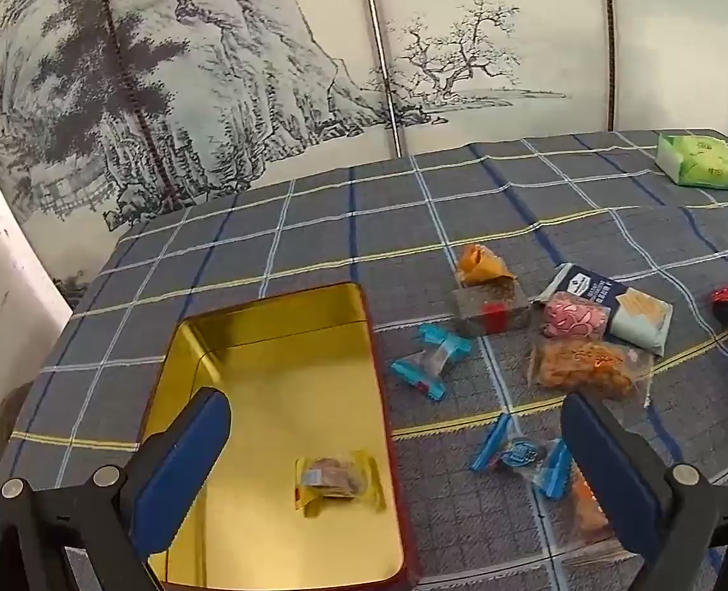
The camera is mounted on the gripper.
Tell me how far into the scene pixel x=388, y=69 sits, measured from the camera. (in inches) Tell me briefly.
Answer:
Pixel x=388, y=69 lies at roughly 26.3 inches from the camera.
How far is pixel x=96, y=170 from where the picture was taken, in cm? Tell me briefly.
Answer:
Pixel x=96, y=170 sits 69.7 centimetres from the camera.
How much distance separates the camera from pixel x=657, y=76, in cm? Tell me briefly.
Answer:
Looking through the camera, pixel x=657, y=76 is about 61.2 centimetres away.
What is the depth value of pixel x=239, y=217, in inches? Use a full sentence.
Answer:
From where the picture was taken, pixel x=239, y=217 is about 23.6 inches away.
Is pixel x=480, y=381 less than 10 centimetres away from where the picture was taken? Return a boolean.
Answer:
False
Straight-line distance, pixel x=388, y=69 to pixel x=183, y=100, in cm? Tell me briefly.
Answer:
Pixel x=388, y=69 and pixel x=183, y=100 sit about 40.9 centimetres from each other.
